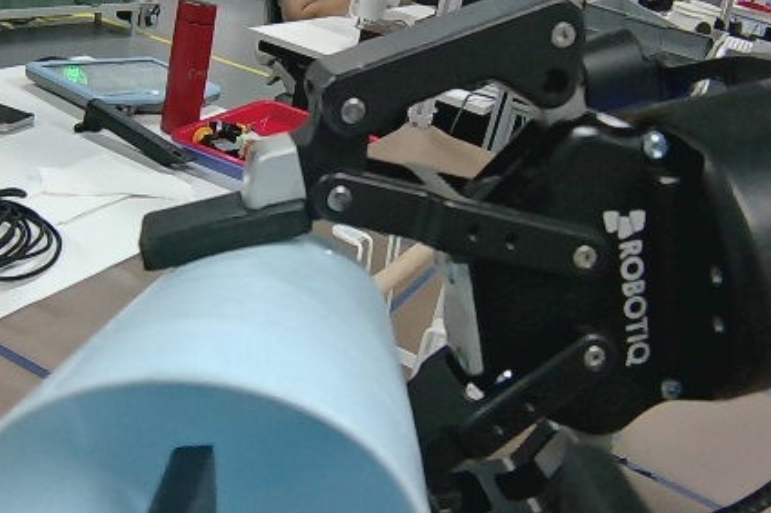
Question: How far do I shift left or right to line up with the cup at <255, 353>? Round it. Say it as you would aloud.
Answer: Left one inch.

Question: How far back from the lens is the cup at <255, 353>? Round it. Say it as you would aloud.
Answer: Five inches.

